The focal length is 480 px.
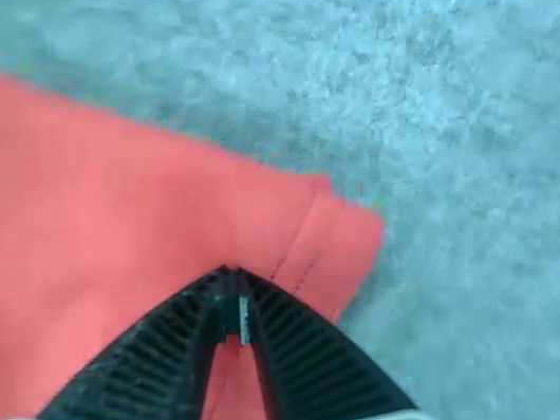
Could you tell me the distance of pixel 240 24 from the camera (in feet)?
0.459

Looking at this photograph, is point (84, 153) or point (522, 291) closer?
point (84, 153)

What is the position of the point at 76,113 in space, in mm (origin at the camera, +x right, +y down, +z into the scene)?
(-55, -26, 128)

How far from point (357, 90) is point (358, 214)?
36 millimetres

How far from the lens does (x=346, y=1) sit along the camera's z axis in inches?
5.43

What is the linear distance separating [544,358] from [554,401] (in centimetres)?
1.8

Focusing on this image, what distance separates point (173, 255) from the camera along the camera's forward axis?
0.137 metres

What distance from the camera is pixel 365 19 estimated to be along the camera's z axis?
0.456 ft

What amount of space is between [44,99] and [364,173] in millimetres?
92

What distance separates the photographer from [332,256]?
5.65 inches

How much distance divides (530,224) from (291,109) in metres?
0.084

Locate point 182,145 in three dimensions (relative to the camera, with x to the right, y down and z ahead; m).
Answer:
(-0.027, -0.018, 0.133)

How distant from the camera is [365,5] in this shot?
0.453 feet

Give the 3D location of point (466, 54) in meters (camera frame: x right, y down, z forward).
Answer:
(0.054, -0.045, 0.142)

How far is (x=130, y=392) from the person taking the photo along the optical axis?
87mm

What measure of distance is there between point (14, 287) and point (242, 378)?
0.071 metres

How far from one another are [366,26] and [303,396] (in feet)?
0.337

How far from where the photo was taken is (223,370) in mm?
140

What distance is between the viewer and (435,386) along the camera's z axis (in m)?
0.162
